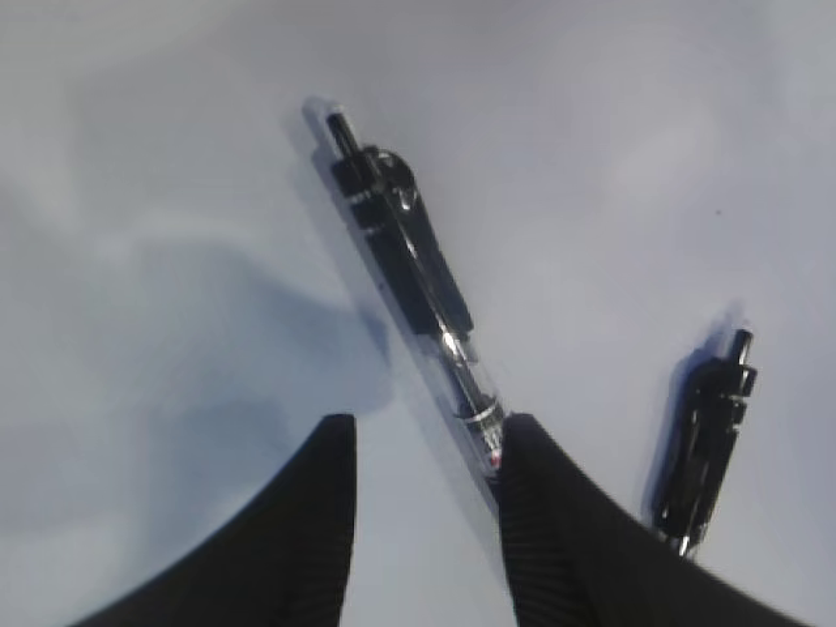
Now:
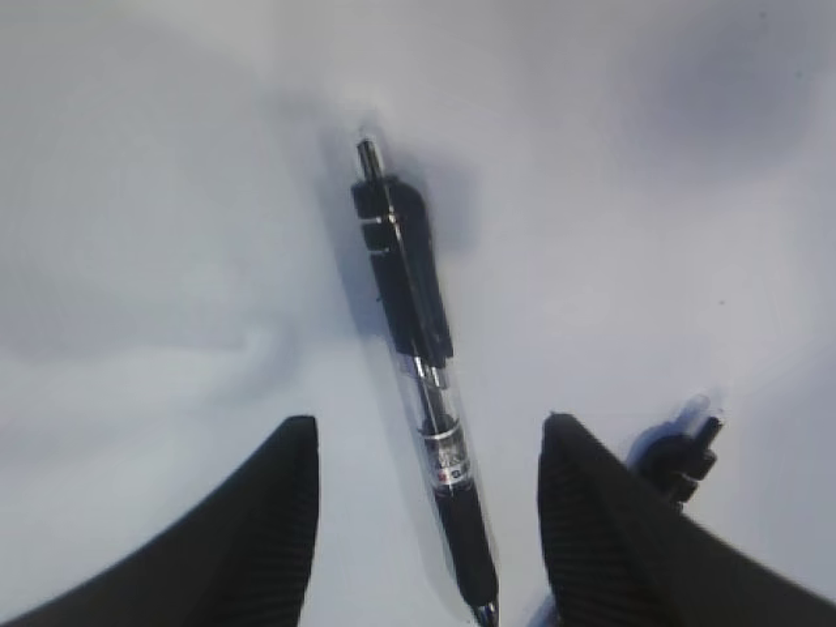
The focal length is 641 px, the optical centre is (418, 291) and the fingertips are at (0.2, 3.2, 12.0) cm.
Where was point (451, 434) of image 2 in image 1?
[491, 411]
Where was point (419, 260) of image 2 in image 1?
[417, 229]
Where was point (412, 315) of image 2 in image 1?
[420, 293]
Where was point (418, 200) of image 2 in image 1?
[404, 167]
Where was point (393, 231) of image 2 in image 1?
[385, 203]
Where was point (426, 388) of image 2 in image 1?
[455, 368]
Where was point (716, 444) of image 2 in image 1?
[748, 360]
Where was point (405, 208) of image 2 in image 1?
[391, 177]
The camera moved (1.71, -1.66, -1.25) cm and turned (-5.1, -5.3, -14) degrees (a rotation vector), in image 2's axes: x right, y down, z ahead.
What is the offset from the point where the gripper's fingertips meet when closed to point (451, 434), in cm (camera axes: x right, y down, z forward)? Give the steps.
Same point in image 1: (491, 411)
Lens distortion: small
With the camera's turn undone = (491, 411) rotated by (5.1, 5.3, 14) degrees = (525, 376)
Shift in x = 525 - 451 = 74 px
Pixels from centre = 525 - 418 = 107 px
Depth = (focal length · move right - pixels from centre · move ahead) / shift = (641 · 1.71 - 107 · (-1.25)) / 74 = (1096.11 - (-133.75)) / 74 = 1229.86 / 74 = 16.6 cm
Right of the camera = (x - centre x) · depth / focal length = (451 - 418) · 16.6 / 641 = 0.9 cm
Down from the camera = (y - centre y) · depth / focal length = (434 - 291) · 16.6 / 641 = 3.7 cm
From the fingertips = (right, down, depth) - fingertips = (0.9, 3.7, 16.6) - (0.2, 3.2, 12.0) = (0.7, 0.5, 4.6) cm
Between the fingers? no
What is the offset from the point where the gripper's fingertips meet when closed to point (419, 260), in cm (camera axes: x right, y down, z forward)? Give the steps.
Same point in image 1: (417, 229)
Lens distortion: small
With the camera's turn undone = (417, 229) rotated by (5.1, 5.3, 14) degrees = (499, 180)
Shift in x = 499 - 419 = 80 px
Pixels from centre = 499 - 418 = 81 px
Depth = (focal length · move right - pixels from centre · move ahead) / shift = (641 · 1.71 - 81 · (-1.25)) / 80 = (1096.11 - (-101.25)) / 80 = 1197.36 / 80 = 15.0 cm
Right of the camera = (x - centre x) · depth / focal length = (419 - 418) · 15.0 / 641 = 0.0 cm
Down from the camera = (y - centre y) · depth / focal length = (260 - 291) · 15.0 / 641 = -0.7 cm
From the fingertips = (right, down, depth) - fingertips = (0.0, -0.7, 15.0) - (0.2, 3.2, 12.0) = (-0.2, -3.9, 3.0) cm
Between the fingers? no
